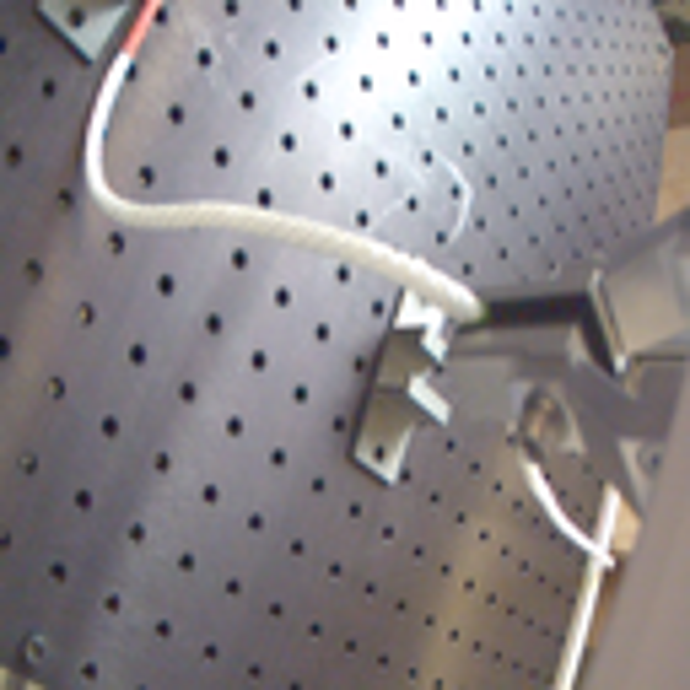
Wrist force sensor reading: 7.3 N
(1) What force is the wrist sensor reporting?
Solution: The wrist sensor is reporting a force of 7.3 N.
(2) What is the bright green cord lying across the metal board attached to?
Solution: The cord is mostly white, not green.
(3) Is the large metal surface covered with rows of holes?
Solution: Yes, it is.
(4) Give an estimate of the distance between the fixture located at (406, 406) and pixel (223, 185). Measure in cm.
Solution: about 12.0 cm
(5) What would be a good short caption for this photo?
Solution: Cord stretched over a perforated metal board
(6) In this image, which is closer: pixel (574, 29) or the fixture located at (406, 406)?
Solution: the fixture located at (406, 406)
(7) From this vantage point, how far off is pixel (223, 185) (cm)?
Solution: about 24.1 cm
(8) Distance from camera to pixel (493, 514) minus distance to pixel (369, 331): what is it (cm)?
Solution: about 5.8 cm
